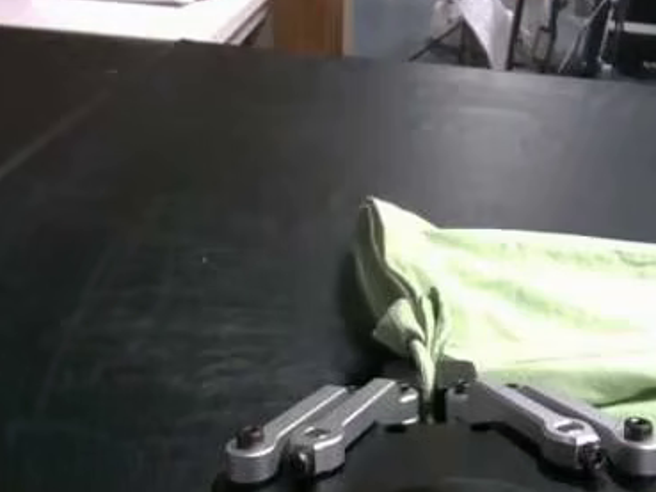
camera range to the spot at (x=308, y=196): 345 millimeters
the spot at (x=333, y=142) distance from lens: 412 millimeters
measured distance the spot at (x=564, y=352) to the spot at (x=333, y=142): 228 millimeters
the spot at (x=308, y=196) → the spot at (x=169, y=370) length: 148 millimeters
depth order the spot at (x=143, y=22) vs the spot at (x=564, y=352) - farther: the spot at (x=143, y=22)
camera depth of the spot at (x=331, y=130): 430 millimeters
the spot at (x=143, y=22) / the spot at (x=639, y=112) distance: 541 millimeters
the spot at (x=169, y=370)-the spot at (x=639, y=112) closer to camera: the spot at (x=169, y=370)
